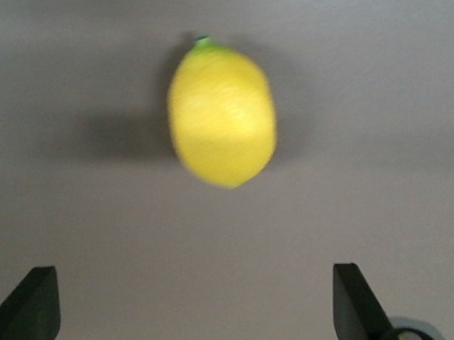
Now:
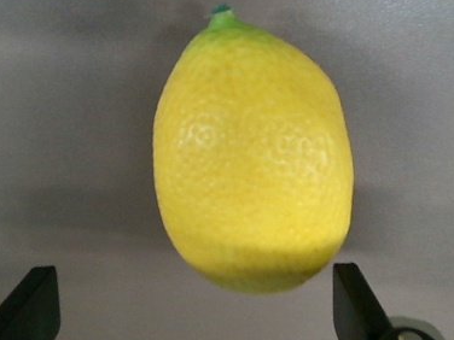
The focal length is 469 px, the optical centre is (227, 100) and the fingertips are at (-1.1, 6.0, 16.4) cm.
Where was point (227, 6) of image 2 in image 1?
[206, 34]
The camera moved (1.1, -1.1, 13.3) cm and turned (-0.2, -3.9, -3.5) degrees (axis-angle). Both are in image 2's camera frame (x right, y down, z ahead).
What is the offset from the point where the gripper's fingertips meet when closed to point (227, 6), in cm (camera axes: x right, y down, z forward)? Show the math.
Same point in image 1: (206, 34)
Lens distortion: small
With the camera's turn undone = (206, 34) rotated by (0.2, 3.9, 3.5) degrees = (242, 32)
Disparity in y = 32 - 6 = 26 px
Pixels from centre = 32 - 100 = -68 px
Depth = (focal length * move down - pixels from centre * move ahead) / disparity = (469 * (-1.1) - (-68) * 13.3) / 26 = (-515.9 - (-904.4)) / 26 = 388.5 / 26 = 14.9 cm
Right of the camera = (x - centre x) * depth / focal length = (227 - 227) * 14.9 / 469 = 0.0 cm
Down from the camera = (y - centre y) * depth / focal length = (6 - 100) * 14.9 / 469 = -3.0 cm
From the fingertips = (right, down, depth) - fingertips = (0.0, -3.0, 14.9) - (-1.1, 6.0, 16.4) = (1.1, -9.0, -1.5) cm
Between the fingers? no
